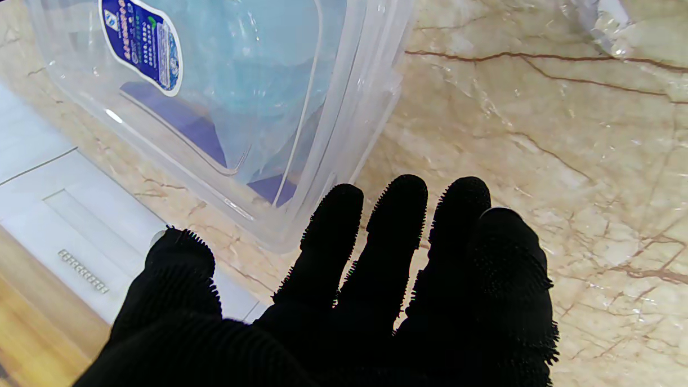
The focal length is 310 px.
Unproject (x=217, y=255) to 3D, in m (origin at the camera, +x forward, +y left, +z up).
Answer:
(0.373, 0.157, -0.077)

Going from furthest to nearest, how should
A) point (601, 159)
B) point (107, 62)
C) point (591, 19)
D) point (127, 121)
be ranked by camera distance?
1. point (127, 121)
2. point (107, 62)
3. point (601, 159)
4. point (591, 19)

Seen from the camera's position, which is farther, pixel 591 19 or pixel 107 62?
pixel 107 62

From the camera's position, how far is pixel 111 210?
1.299ft

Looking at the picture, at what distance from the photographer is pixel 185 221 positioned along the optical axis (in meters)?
0.37

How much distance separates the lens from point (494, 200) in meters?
0.18

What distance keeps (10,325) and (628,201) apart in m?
0.50

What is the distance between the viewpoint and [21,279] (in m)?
0.31

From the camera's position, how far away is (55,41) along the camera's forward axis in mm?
321

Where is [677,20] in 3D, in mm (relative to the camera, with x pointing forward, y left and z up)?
(117, -122, 63)

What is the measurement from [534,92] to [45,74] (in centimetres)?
52.2

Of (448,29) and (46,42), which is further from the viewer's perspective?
(46,42)

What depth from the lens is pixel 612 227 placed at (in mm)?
159

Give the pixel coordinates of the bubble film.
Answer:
(259, 62)

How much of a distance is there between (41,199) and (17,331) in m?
0.17

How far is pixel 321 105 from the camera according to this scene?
198 millimetres

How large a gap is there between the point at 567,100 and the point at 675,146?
4.6 centimetres

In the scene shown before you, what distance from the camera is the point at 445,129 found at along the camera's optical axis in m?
0.17
